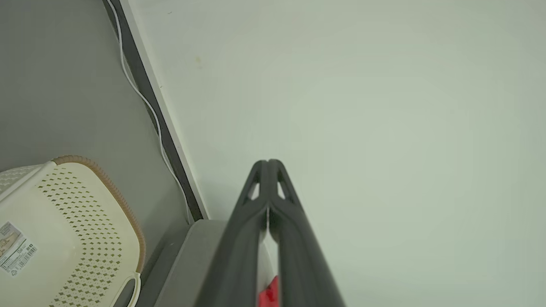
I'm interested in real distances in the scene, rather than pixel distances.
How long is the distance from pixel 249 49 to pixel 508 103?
0.577 m

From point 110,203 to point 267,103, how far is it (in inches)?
15.98

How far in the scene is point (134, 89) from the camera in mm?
610

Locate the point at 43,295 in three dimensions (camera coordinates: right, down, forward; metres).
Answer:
(-0.394, 0.245, 0.382)

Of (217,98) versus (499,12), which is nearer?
(499,12)

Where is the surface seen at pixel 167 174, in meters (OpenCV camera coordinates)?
(-0.325, 0.064, 0.742)

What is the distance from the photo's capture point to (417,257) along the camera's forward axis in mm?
907

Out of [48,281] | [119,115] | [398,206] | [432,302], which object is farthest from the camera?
[432,302]

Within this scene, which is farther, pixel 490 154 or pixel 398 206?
pixel 398 206

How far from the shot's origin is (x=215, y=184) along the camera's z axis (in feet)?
2.721

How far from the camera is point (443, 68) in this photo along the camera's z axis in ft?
1.713

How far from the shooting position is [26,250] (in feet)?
1.183

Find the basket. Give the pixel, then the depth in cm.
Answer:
(42, 253), 38.7 cm

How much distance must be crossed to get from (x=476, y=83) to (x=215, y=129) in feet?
2.023

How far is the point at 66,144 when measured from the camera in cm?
43.1

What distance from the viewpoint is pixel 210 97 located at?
63.4 cm

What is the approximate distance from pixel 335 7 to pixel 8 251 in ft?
2.283

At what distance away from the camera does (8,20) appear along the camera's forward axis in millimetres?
333
